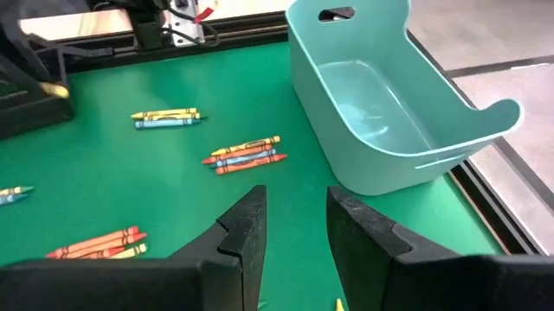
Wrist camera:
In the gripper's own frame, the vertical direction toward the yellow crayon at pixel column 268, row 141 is down.
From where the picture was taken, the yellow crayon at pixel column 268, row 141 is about 38 cm away.
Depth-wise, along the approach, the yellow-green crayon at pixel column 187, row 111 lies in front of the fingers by 31 cm.
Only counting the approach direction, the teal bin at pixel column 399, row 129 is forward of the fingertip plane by 30 cm.
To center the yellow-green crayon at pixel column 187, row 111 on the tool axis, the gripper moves 14 cm left and 3 cm down.
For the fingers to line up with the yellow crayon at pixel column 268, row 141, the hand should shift 2 cm left.
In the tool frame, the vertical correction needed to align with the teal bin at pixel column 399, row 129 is 5 cm down.
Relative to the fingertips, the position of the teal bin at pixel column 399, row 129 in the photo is higher.
